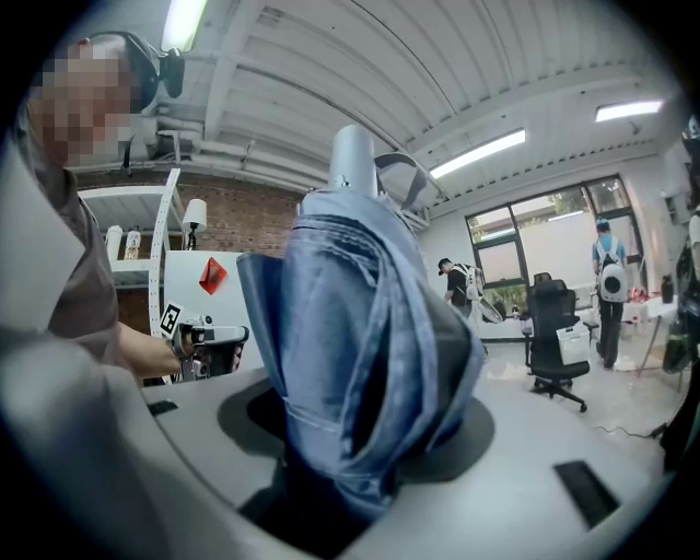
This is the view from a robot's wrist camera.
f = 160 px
The camera is separated from the surface at (240, 141) by 1.10 m.
The depth at the surface at (474, 152) is 1.28 m.
The image puts the surface at (470, 206) at a depth of 2.84 m.
The surface at (212, 280) lies at a distance from the surface at (482, 328) of about 3.88 m.
From the lens, the surface at (237, 232) is about 1.36 m away.
The depth at the surface at (482, 328) is 2.65 m.
In this image, the depth of the surface at (474, 212) is roughly 2.85 m.
Relative to the camera, the surface at (212, 280) sits at a depth of 0.72 m.
